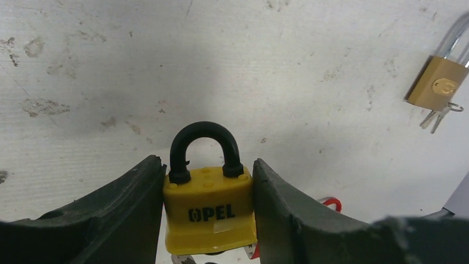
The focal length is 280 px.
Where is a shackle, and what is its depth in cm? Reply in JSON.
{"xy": [203, 129], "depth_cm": 12.9}
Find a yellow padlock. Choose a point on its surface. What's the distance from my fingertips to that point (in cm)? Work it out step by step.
Where the fingertips would meet: at (207, 162), depth ≈ 14.9 cm
Yellow padlock: at (207, 193), depth ≈ 12.8 cm
Ahead = object depth − fingertip depth = 12.8 − 14.9 = -2.1 cm
Right of the fingertips ≈ 0.1 cm
Down from the fingertips ≈ 1.2 cm
Total distance = √(ahead² + right² + down²) = √((-2.1)² + 0.1² + 1.2²) = 2.4 cm
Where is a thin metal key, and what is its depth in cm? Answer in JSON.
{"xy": [426, 123], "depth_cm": 34.3}
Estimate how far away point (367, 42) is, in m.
0.23
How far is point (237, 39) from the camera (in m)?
0.18
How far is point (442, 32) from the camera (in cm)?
26.7
